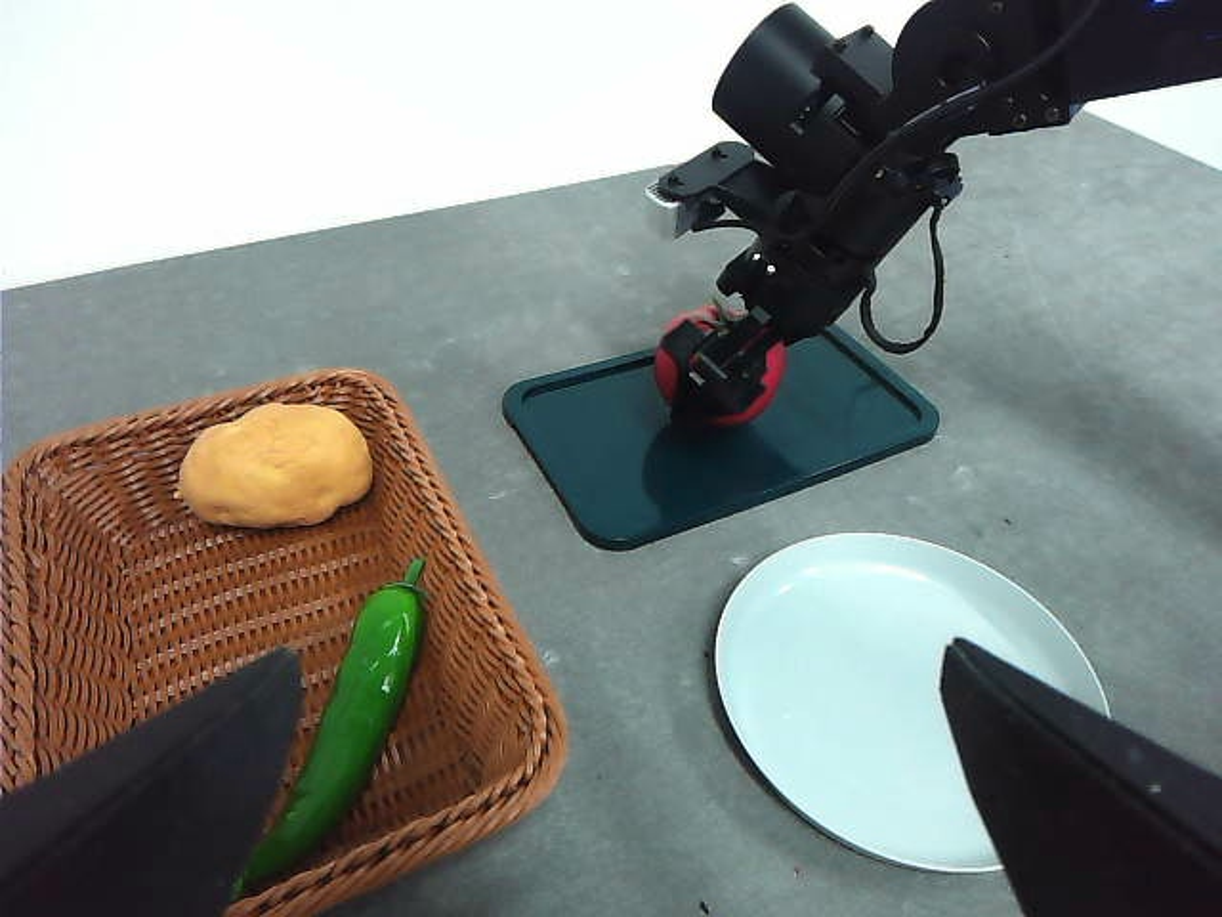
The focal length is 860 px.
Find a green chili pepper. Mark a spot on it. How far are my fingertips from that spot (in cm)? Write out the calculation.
Where the fingertips would meet: at (632, 668), depth ≈ 12.3 cm
Green chili pepper: at (365, 698), depth ≈ 37.2 cm
Forward = object depth − fingertip depth = 37.2 − 12.3 = 24.9 cm
Right of the fingertips ≈ -11.2 cm
Down from the fingertips ≈ 7.3 cm
Distance = √(forward² + right² + down²) = √(24.9² + (-11.2)² + 7.3²) = 28.3 cm
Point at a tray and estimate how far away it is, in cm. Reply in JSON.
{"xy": [650, 469], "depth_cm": 54.0}
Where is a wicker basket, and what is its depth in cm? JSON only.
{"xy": [77, 575], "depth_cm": 41.9}
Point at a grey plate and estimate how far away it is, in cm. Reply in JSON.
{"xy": [879, 690], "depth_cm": 43.1}
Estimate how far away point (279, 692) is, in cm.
11.6
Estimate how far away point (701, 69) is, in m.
0.845
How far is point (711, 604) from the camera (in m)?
0.469
